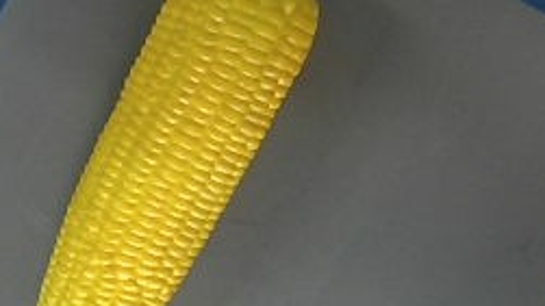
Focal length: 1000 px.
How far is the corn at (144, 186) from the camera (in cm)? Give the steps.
Actual size ≈ 4.6 cm
Edge pixels: (92, 158), (213, 223)
Size in pixels = √((213 − 92)² + (223 − 158)²) = 137 px
Distance from the camera = focal length × actual size ÷ size in pixels = 1000 × 4.6 ÷ 137 = 33.6 cm
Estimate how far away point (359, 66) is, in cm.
35.8
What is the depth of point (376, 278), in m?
0.366
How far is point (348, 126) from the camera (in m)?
0.361
